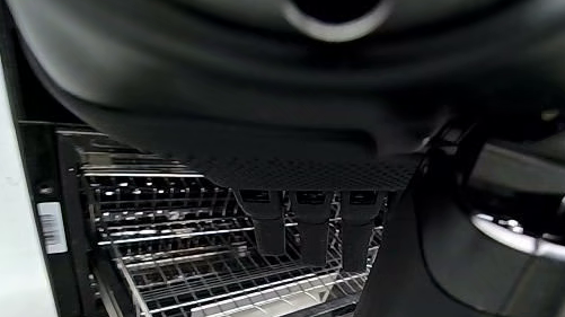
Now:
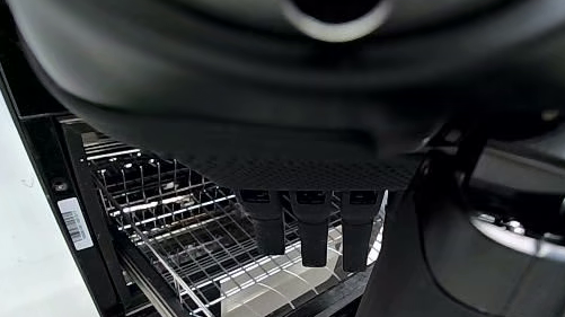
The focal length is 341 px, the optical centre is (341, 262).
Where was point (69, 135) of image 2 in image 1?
[63, 145]
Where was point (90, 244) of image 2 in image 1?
[64, 249]
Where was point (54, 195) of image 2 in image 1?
[36, 197]
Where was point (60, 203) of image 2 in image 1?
[40, 205]
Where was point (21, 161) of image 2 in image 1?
[11, 160]
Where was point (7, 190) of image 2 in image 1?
out of view
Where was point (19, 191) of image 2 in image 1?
[2, 187]
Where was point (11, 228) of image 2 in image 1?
out of view
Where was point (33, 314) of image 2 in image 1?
out of view
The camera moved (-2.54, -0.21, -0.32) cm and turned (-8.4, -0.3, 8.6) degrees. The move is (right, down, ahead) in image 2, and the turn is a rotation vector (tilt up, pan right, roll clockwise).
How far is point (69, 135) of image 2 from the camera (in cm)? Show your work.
In image 1: (63, 145)
Lens distortion: small
With the camera's turn undone = (63, 145) rotated by (8.4, 0.3, -8.6) degrees = (32, 133)
Parallax in x = 32 - 69 = -37 px
Pixels from centre = 32 - 341 = -309 px
Depth = (focal length * move right - pixels from centre * move ahead) / parallax = (341 * (-2.54) - (-309) * (-0.32)) / (-37) = (-866.14 - 98.88) / (-37) = -965.02 / (-37) = 26.1 cm
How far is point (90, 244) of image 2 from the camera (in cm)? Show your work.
In image 1: (64, 249)
Lens distortion: small
With the camera's turn undone = (64, 249) rotated by (8.4, 0.3, -8.6) degrees = (62, 241)
Parallax in x = 62 - 90 = -28 px
Pixels from centre = 62 - 341 = -279 px
Depth = (focal length * move right - pixels from centre * move ahead) / parallax = (341 * (-2.54) - (-279) * (-0.32)) / (-28) = (-866.14 - 89.28) / (-28) = -955.42 / (-28) = 34.1 cm
